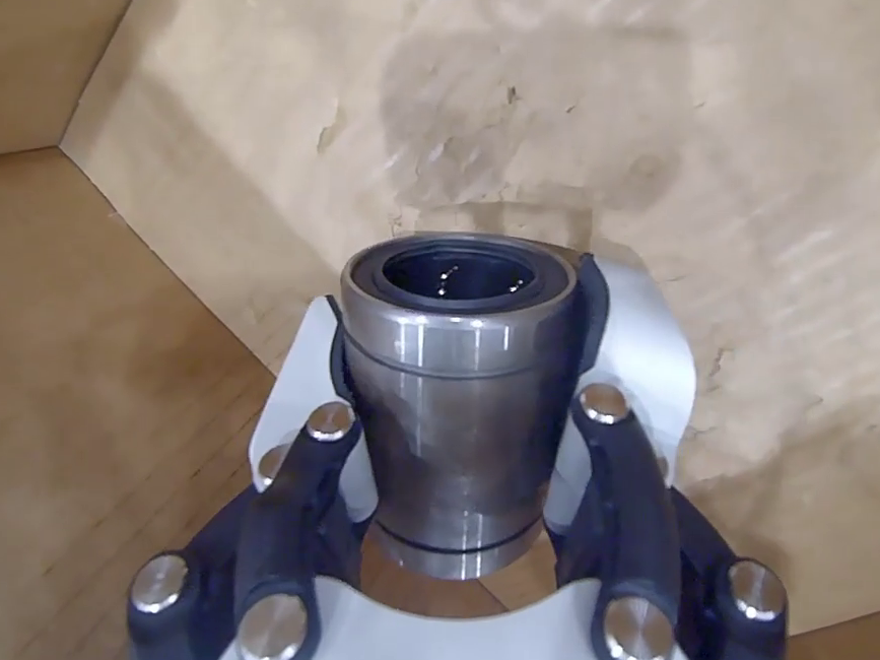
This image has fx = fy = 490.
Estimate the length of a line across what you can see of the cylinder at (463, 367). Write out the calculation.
Real size: about 7.8 cm
Edge pixels: (454, 235), (479, 575)
Size in the image = sqrt((479 - 454)^2 + (575 - 235)^2) = 341 px
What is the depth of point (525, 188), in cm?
12.0
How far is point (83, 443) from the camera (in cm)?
11.4
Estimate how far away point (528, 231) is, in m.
0.12
